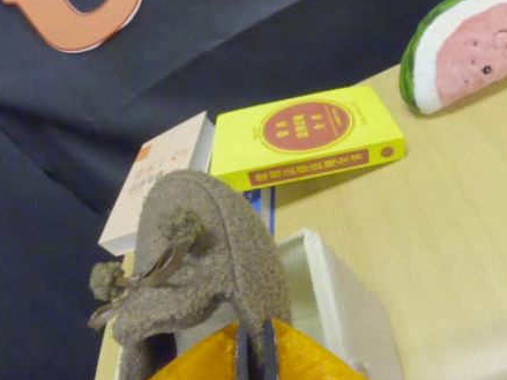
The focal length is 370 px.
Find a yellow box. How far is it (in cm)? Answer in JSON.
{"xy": [325, 133], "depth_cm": 50.0}
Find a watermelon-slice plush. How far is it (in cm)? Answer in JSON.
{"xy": [484, 35], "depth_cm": 43.7}
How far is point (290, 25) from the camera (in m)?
0.72
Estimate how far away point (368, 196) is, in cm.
46.7
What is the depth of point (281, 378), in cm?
9.9
